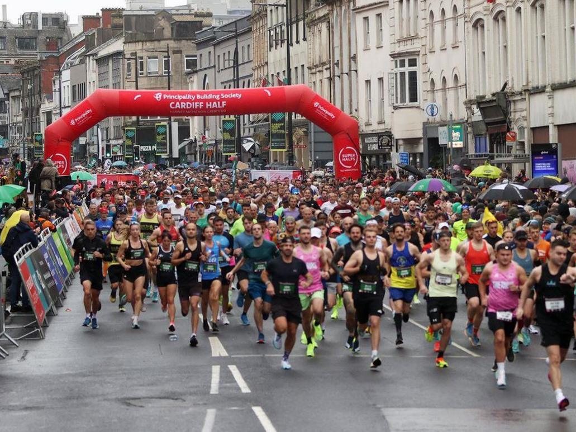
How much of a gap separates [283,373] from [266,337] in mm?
3184

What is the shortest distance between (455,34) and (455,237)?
2998 cm

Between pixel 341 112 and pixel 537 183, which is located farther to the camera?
pixel 341 112

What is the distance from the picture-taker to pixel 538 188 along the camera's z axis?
29.5 m

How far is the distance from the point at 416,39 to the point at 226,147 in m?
21.0

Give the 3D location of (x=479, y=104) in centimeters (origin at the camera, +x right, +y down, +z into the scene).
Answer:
(643, -374, 4594)

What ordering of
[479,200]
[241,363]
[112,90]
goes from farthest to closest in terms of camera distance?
[112,90] > [479,200] > [241,363]

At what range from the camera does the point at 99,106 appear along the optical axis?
41780mm

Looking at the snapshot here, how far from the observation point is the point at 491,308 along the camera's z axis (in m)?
14.5

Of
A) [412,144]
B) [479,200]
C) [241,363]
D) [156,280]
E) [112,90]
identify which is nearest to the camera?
[241,363]

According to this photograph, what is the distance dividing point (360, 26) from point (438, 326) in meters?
49.1

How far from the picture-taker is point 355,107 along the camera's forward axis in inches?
2645

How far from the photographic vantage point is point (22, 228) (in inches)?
874

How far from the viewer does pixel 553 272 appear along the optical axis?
44.6ft

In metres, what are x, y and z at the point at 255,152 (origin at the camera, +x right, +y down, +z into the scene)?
(-1.68, -3.25, 69.63)

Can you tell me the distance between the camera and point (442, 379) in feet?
47.9

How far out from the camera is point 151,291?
23.7m

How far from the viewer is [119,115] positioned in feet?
140

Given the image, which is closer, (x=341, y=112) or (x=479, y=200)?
(x=479, y=200)

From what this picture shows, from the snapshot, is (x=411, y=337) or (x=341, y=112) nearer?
(x=411, y=337)

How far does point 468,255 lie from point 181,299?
4018 mm

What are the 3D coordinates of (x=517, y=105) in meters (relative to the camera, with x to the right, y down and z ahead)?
(7.20, -3.48, 42.90)

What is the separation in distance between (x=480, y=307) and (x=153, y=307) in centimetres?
717
